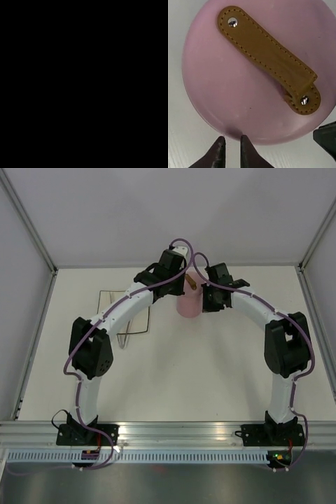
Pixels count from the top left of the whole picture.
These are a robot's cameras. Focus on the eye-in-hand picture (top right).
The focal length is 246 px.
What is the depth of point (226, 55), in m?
0.147
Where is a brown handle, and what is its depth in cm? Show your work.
Location: (270, 60)
Edge pixels: (226, 7), (318, 107)
Span in the image = sqrt((318 - 226)**2 + (107 - 7)**2) = 136 px
Actual span ~ 8.1 cm
Distance from the camera = focal length * actual span / span in the image = 246 * 8.1 / 136 = 14.7 cm
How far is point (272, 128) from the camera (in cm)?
14.8
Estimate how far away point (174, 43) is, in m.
0.300
